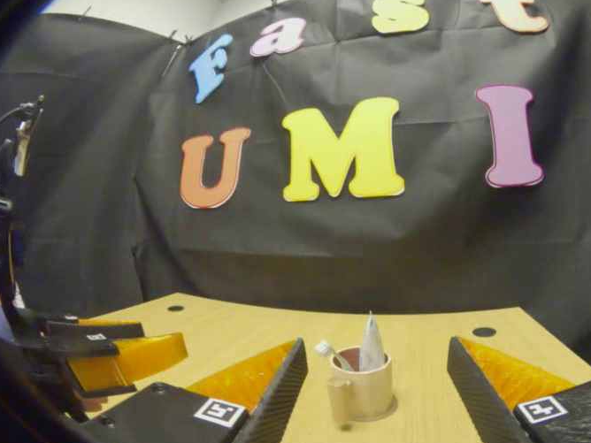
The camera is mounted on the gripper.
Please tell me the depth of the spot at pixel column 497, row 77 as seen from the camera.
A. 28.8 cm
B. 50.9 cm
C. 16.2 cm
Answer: B. 50.9 cm
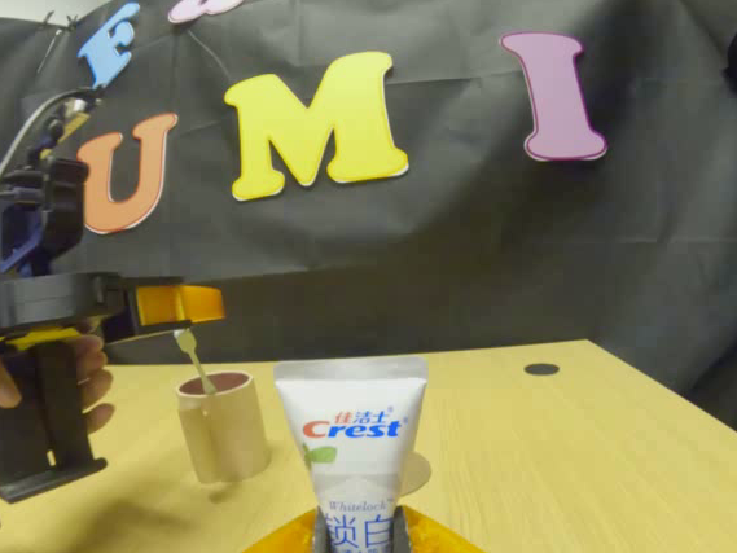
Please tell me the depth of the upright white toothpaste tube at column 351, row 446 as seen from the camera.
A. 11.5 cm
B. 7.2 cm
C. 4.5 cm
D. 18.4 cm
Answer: A. 11.5 cm
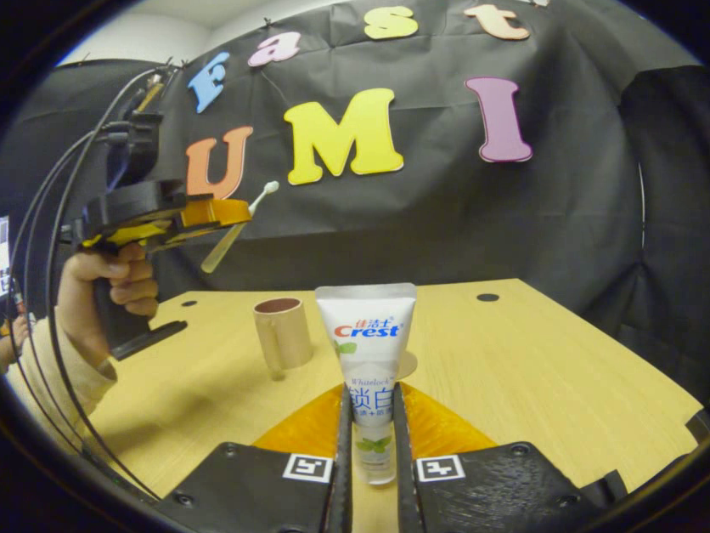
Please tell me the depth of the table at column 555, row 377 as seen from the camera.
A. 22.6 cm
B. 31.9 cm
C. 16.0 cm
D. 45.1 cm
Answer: A. 22.6 cm
